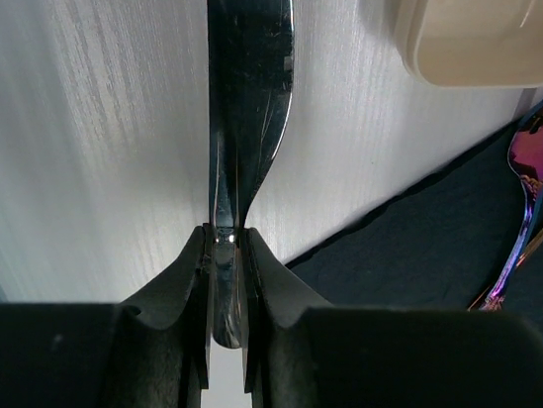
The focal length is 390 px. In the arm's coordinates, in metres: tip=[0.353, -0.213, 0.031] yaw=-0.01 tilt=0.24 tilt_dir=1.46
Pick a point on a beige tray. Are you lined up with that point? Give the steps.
Beige tray: at (474, 21)
Where the gripper would land: (225, 236)
Gap right in the picture ≈ 0.074 m
Gap up in the picture ≈ 0.076 m
Picture right, in the arm's axes = (cos(yaw), sin(yaw)) = (cos(-0.01), sin(-0.01)) = (1.000, -0.010)
Picture up, in the arm's axes = (-sin(yaw), cos(yaw)) = (0.010, 1.000)
Move = gap right × picture right + gap up × picture up = 0.074 × (1.000, -0.010) + 0.076 × (0.010, 1.000) = (0.075, 0.075) m
Goal = tip + move = (0.353, -0.213) + (0.075, 0.075) = (0.428, -0.138) m
Length of the move = √(0.075² + 0.075²) = 0.106 m
Lined up (within 0.02 m)? 0.106 ≥ 0.02, so no
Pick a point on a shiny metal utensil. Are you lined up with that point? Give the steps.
Shiny metal utensil: at (249, 18)
Where the gripper would land: (225, 236)
Gap right in the picture ≈ 0.006 m
Gap up in the picture ≈ 0.078 m
Picture right, in the arm's axes = (cos(yaw), sin(yaw)) = (cos(-0.01), sin(-0.01)) = (1.000, -0.010)
Picture up, in the arm's axes = (-sin(yaw), cos(yaw)) = (0.010, 1.000)
Move = gap right × picture right + gap up × picture up = 0.006 × (1.000, -0.010) + 0.078 × (0.010, 1.000) = (0.007, 0.078) m
Goal = tip + move = (0.353, -0.213) + (0.007, 0.078) = (0.360, -0.135) m
Length of the move = √(0.007² + 0.078²) = 0.078 m
Lined up (within 0.02 m)? 0.078 ≥ 0.02, so no
